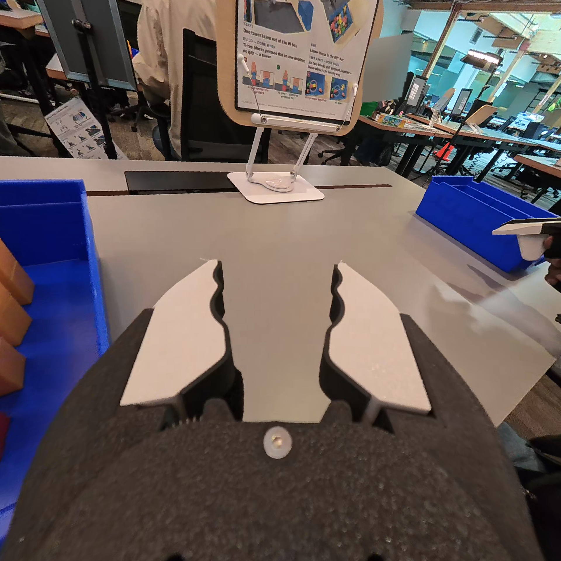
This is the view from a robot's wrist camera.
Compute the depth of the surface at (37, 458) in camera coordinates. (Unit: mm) about 49 mm
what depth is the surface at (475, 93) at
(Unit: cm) about 414.4 cm
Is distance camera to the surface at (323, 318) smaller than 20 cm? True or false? false
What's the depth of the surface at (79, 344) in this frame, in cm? about 23.5 cm
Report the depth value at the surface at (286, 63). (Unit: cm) about 42.3 cm
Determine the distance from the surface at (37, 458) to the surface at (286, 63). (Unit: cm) about 57.0 cm
